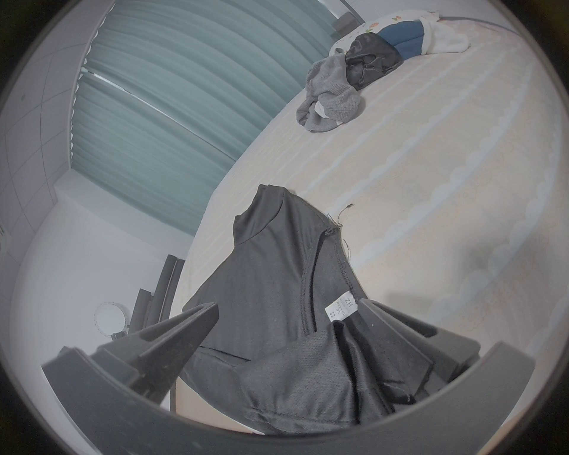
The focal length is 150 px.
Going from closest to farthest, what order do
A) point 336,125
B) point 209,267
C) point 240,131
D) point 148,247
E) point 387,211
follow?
point 387,211 → point 336,125 → point 209,267 → point 240,131 → point 148,247

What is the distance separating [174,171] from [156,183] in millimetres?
380

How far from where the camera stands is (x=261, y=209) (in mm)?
323

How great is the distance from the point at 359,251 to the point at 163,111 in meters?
1.92

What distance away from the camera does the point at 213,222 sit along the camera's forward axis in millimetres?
770

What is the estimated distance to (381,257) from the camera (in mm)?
127

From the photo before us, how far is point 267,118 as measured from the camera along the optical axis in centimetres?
122.9

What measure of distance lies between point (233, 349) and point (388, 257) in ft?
0.86

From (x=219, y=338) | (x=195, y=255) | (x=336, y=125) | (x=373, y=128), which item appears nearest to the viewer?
(x=373, y=128)

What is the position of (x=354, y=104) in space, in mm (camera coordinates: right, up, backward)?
(135, 235, -226)

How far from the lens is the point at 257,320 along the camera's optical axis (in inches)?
7.82

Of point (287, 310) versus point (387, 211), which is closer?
point (387, 211)

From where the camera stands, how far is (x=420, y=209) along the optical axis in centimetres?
11.3

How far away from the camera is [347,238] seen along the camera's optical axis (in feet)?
0.54

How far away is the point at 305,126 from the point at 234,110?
1240 millimetres

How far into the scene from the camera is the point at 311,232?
196mm

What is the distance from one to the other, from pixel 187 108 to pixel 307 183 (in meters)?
1.62

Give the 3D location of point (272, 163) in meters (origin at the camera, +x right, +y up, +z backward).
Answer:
(-0.037, 0.204, -0.465)

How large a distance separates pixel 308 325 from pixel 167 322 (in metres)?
0.13

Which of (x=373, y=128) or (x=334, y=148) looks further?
(x=334, y=148)

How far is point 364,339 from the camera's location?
99 millimetres

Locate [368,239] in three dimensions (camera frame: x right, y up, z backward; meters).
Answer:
(0.087, -0.012, -0.144)
